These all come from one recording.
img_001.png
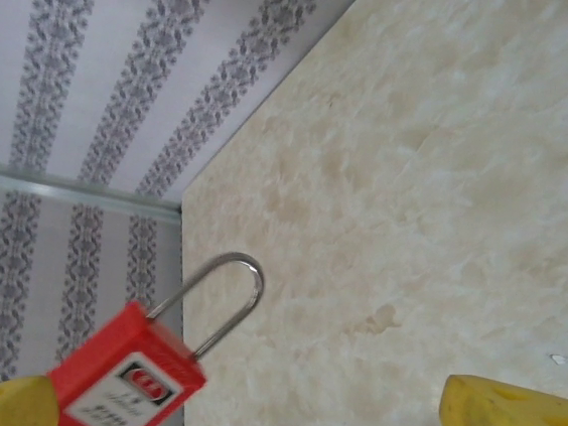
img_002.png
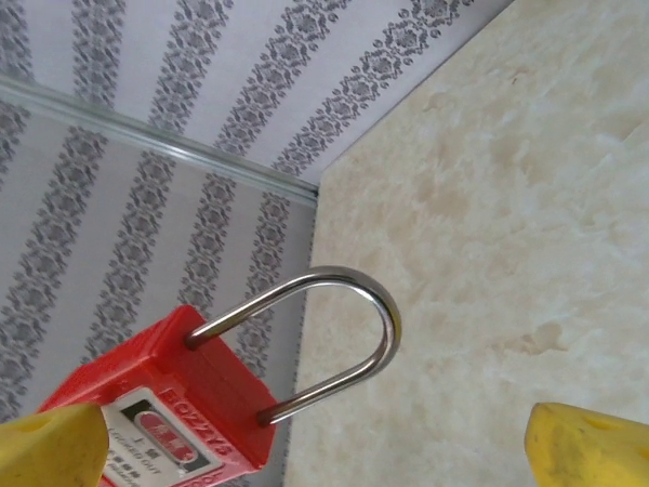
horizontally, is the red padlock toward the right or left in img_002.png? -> left
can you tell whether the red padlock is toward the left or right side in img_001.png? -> left
